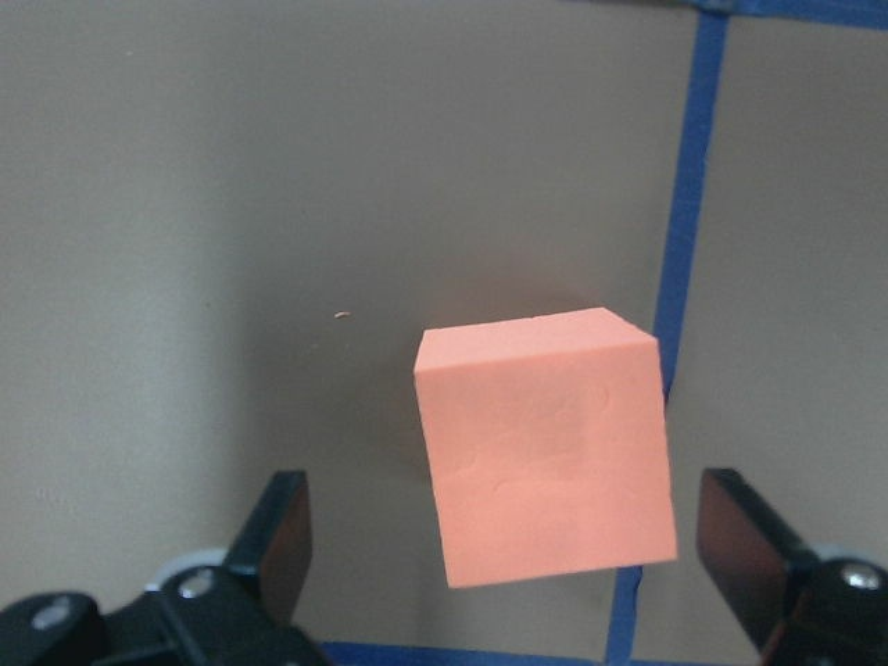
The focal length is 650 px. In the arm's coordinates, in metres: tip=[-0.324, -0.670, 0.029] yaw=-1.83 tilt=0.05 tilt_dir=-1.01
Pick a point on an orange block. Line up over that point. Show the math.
Orange block: at (541, 408)
Where the gripper would land: (501, 488)
Error right in the image: about 0.005 m
Error up in the image: about 0.030 m
Image right, in the arm's axes = (cos(yaw), sin(yaw)) = (cos(-1.83), sin(-1.83)) = (-0.256, -0.967)
Image up, in the arm's axes = (-sin(yaw), cos(yaw)) = (0.967, -0.256)
Move = error right * image right + error up * image up = 0.005 * (-0.256, -0.967) + 0.030 * (0.967, -0.256) = (0.028, -0.013) m
Goal = tip + move = (-0.324, -0.670) + (0.028, -0.013) = (-0.296, -0.683) m
Distance to move = sqrt(0.028^2 + (-0.013)^2) = 0.031 m
Lined up before the move (within 0.02 m)? 0.031 >= 0.02, so no
